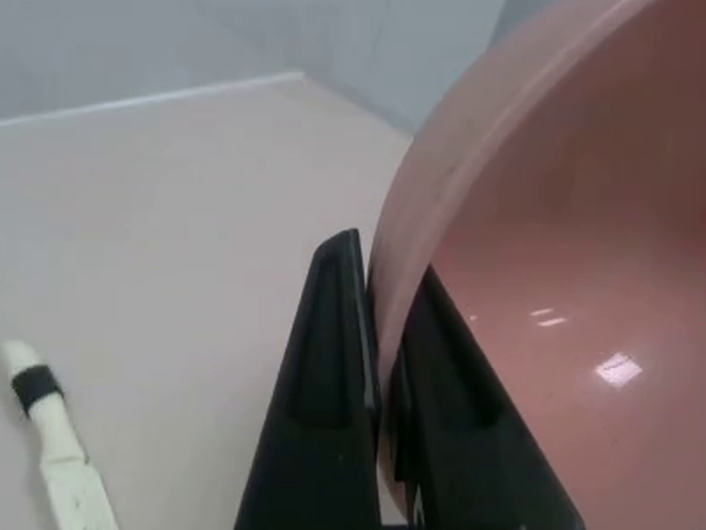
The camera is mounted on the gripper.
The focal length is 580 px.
Nearer to camera: the bowl located at (647, 312), or the white spoon handle located at (67, 462)? The bowl
Nearer to camera: the spot at (441, 178), or the spot at (689, 176)? The spot at (441, 178)
Nearer to camera: the spot at (115, 43), or the spot at (599, 147)? The spot at (599, 147)
Nearer to camera: the spot at (30, 488), or the spot at (102, 386)? The spot at (30, 488)
